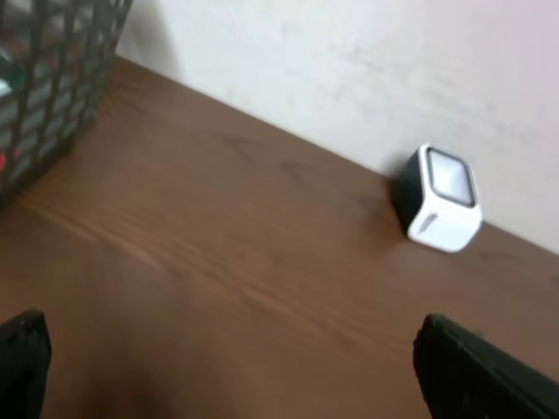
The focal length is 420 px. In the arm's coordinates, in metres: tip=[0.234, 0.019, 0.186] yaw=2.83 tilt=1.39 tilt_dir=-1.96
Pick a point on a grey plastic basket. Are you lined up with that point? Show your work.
Grey plastic basket: pixel (42, 4)
Going straight down, the gripper lands: below the picture
Error right in the picture ≈ -0.105 m
Error up in the picture ≈ 0.177 m
Picture right, in the arm's axes = (cos(yaw), sin(yaw)) = (cos(2.83), sin(2.83)) = (-0.952, 0.307)
Picture up, in the arm's axes = (-sin(yaw), cos(yaw)) = (-0.307, -0.952)
Move = error right · picture right + error up · picture up = -0.105 · (-0.952, 0.307) + 0.177 · (-0.307, -0.952) = (0.046, -0.201) m
Goal = tip + move = (0.234, 0.019) + (0.046, -0.201) = (0.280, -0.182) m
Length of the move = √(0.046² + (-0.201)²) = 0.206 m
Lined up (within 0.02 m)? 0.206 ≥ 0.02, so no
